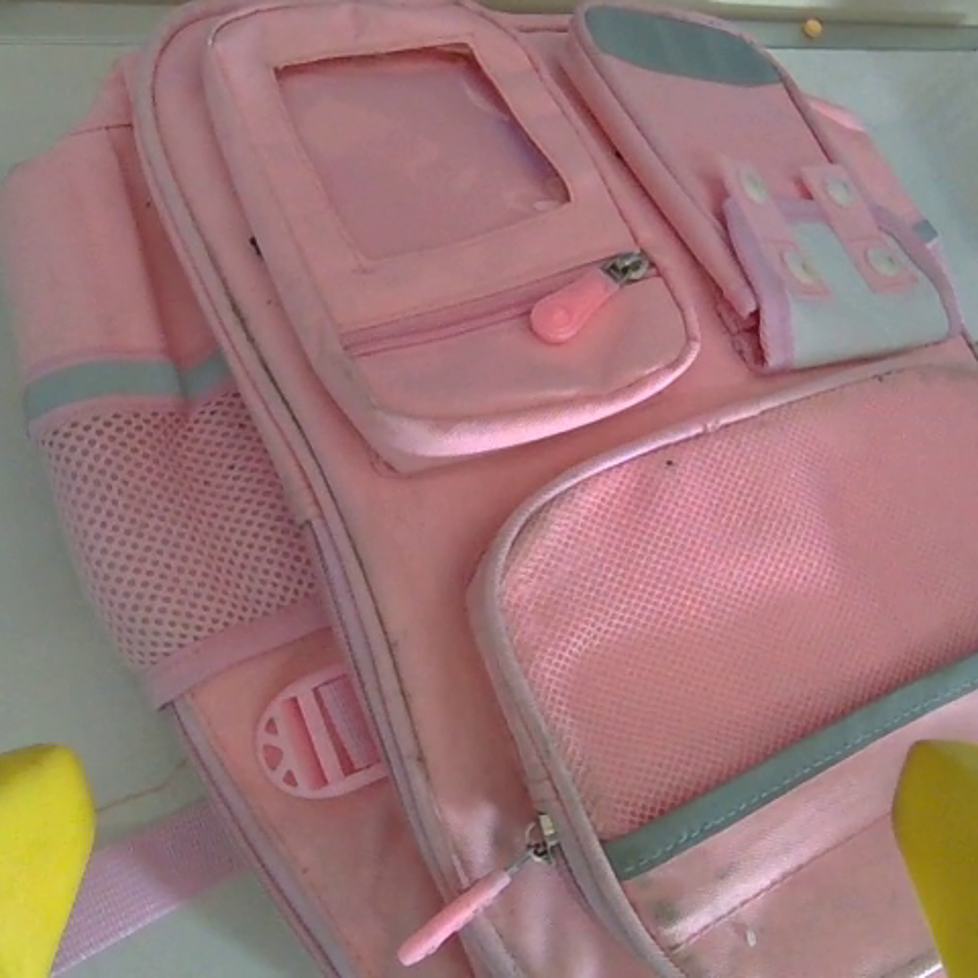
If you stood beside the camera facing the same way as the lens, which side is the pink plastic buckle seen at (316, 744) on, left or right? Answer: left
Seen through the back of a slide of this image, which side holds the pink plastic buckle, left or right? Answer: right
